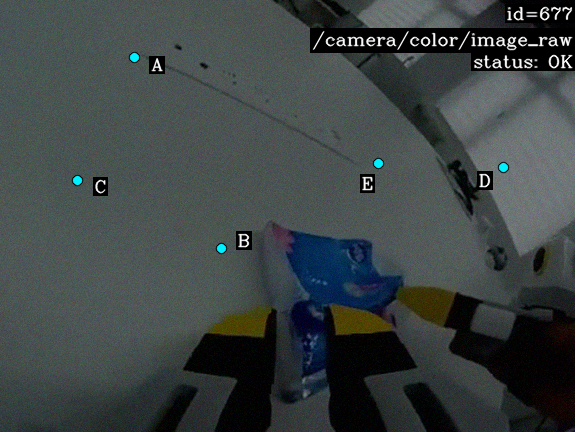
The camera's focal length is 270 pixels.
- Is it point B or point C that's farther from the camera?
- Point B
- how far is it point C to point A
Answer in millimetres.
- Approx. 125 mm
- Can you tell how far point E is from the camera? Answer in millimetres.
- Approx. 424 mm
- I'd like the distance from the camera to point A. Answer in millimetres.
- Approx. 163 mm
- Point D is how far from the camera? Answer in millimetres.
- Approx. 1757 mm
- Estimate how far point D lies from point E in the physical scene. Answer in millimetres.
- Approx. 2221 mm
